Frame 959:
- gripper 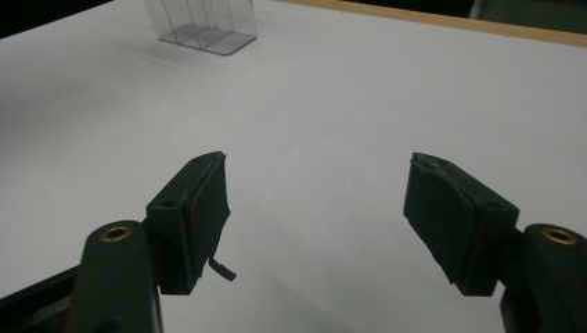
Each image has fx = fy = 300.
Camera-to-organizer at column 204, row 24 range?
The depth is 32.3 centimeters.
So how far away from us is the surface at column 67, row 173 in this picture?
Roughly 22.1 centimeters from the viewpoint.
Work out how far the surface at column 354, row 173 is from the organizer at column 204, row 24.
Around 24.2 centimeters, point to point.
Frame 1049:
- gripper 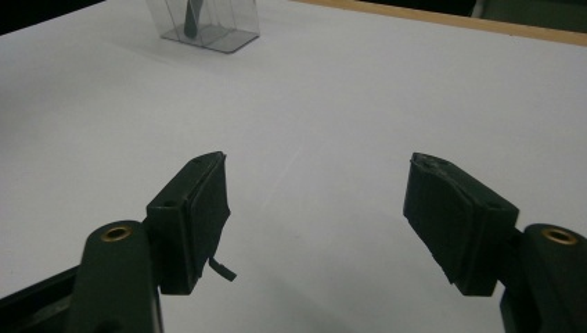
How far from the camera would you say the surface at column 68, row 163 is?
22.7 centimeters or so.
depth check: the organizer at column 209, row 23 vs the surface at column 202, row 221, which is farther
Probably the organizer at column 209, row 23.
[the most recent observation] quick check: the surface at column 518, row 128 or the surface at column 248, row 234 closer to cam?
The surface at column 248, row 234.
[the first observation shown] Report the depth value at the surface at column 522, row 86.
Somewhere near 25.2 centimeters.
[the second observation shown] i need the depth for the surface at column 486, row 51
Estimated at 29.7 centimeters.
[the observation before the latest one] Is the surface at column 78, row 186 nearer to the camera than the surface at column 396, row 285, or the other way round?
The surface at column 396, row 285 is closest.
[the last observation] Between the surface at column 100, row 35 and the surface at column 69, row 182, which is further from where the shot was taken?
The surface at column 100, row 35 is farther.
